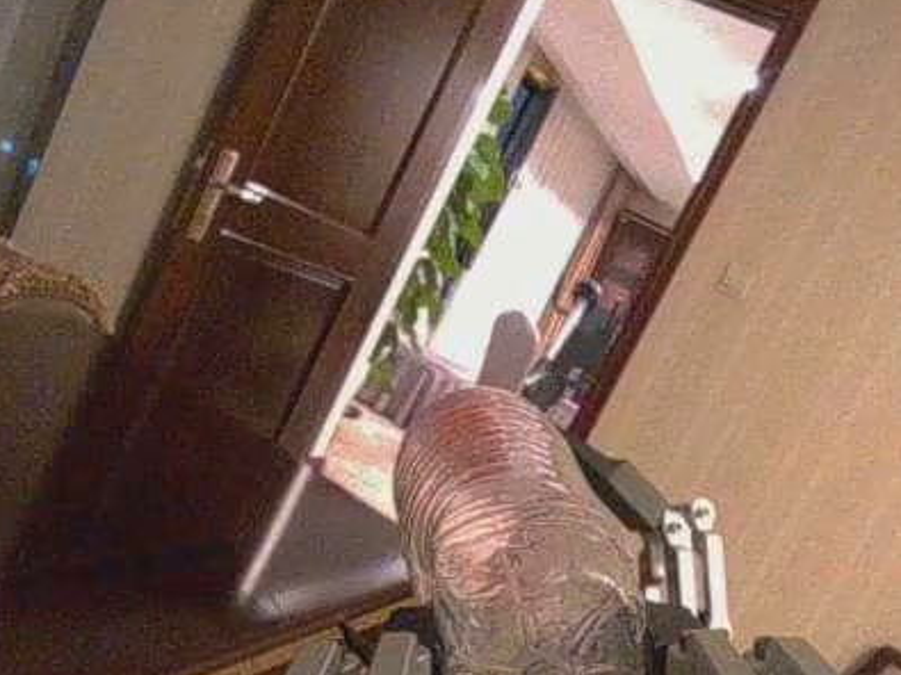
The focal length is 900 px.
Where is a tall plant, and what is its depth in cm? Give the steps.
Pixel: (461, 224)
Opposite edges: (381, 388), (500, 149)
Span in pixels = sqrt((500 - 381)**2 + (388 - 149)**2) = 267 px
Physical span ~ 107.1 cm
Depth = focal length * physical span / span in pixels = 900 * 107.1 / 267 = 361.0 cm
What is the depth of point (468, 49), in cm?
271.1
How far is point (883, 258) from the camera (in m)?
2.407
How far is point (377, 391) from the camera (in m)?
3.517
